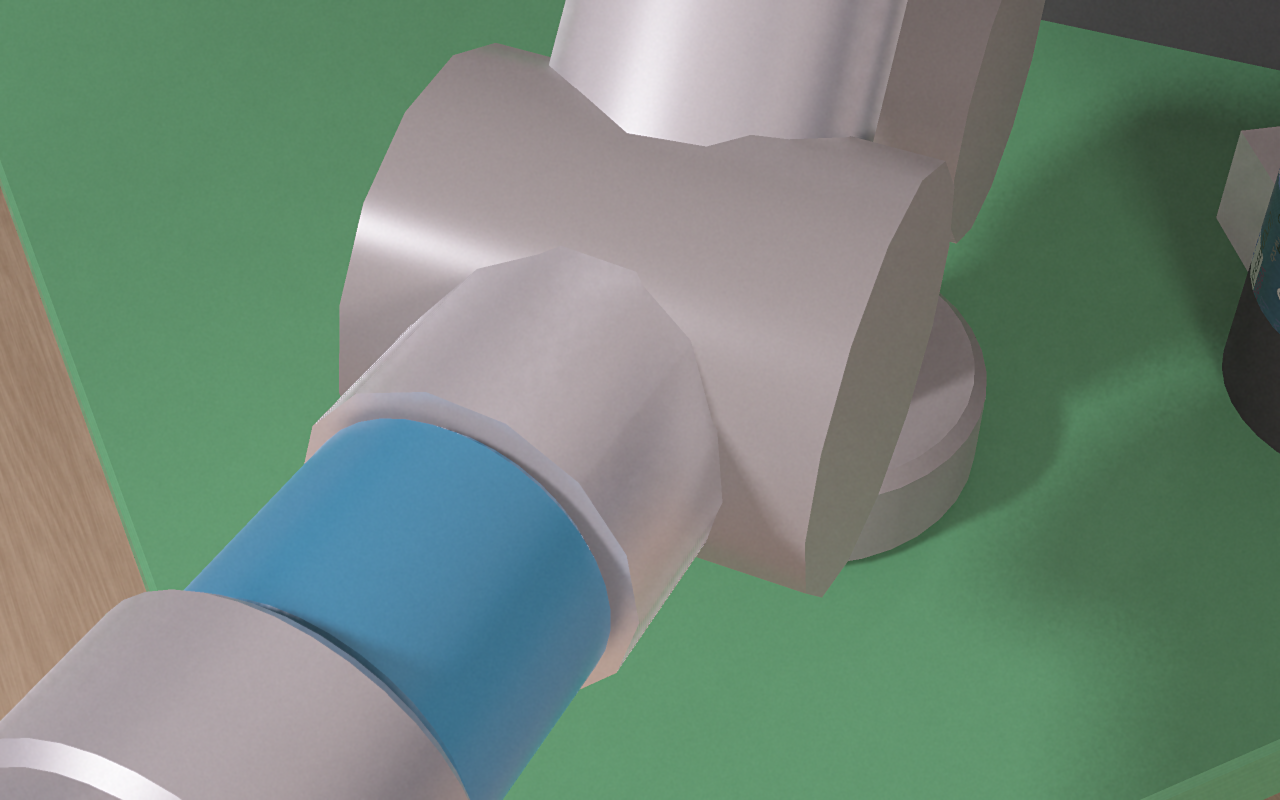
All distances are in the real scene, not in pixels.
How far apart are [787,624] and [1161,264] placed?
20.1cm

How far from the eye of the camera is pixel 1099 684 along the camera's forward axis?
530 millimetres

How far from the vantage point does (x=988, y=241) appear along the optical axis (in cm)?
65.7

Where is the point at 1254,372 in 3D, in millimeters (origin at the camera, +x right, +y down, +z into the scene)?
(187, -8, 586)

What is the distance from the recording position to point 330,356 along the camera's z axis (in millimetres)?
618

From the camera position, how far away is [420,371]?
11.87 inches

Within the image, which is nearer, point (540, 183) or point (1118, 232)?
point (540, 183)

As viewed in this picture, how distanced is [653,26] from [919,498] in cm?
24.3

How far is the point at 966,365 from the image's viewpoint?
56.6cm

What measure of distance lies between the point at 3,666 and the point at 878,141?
106.8cm

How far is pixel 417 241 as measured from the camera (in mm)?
331

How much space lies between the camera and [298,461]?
0.59 meters

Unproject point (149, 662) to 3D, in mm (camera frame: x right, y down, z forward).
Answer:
(-63, 34, 250)

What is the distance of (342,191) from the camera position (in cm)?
67.4

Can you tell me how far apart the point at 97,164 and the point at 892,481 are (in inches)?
12.55

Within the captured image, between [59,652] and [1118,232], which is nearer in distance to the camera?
[1118,232]

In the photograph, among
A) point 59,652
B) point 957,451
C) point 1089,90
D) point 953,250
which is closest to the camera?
point 957,451

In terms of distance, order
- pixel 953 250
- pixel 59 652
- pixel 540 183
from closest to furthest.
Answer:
pixel 540 183 < pixel 953 250 < pixel 59 652

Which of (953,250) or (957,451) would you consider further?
(953,250)

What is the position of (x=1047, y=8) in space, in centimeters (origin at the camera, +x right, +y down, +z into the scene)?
(15.6, -15.0, 74.1)

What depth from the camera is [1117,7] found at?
2.394ft

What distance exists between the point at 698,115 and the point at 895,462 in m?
0.23

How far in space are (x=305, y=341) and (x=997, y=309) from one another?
22.6 cm
